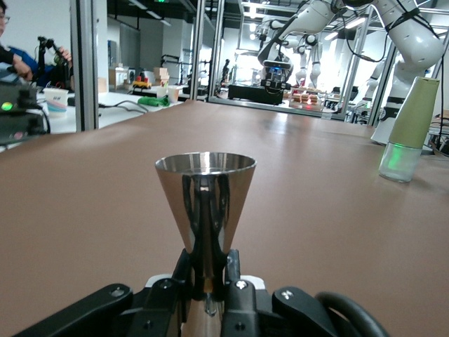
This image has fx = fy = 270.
**Question:** How long does the bottle located at (409,130) measure from end to end, in m?
**Answer:** 0.233 meters

